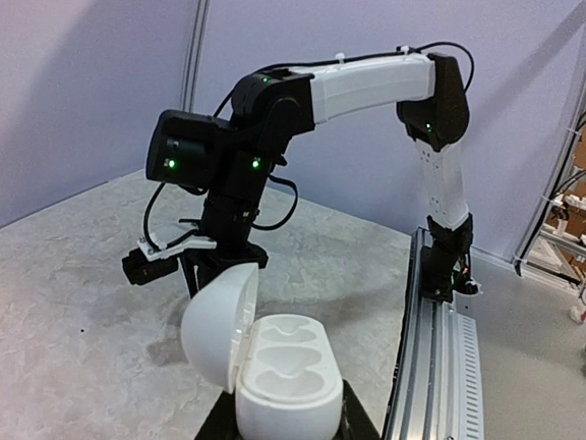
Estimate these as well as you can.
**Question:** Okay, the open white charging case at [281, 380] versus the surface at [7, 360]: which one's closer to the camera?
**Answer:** The open white charging case at [281, 380]

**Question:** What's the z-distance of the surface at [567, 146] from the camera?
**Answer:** Approximately 640 millimeters

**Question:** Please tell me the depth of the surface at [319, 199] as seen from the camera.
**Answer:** Approximately 949 millimeters

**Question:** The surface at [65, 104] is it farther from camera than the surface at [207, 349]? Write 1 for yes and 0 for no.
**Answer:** 1

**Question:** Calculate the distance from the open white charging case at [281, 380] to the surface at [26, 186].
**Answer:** Approximately 716 millimeters

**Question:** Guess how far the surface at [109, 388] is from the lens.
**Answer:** Approximately 312 millimeters

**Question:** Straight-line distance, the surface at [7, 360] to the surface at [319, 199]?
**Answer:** Approximately 809 millimeters

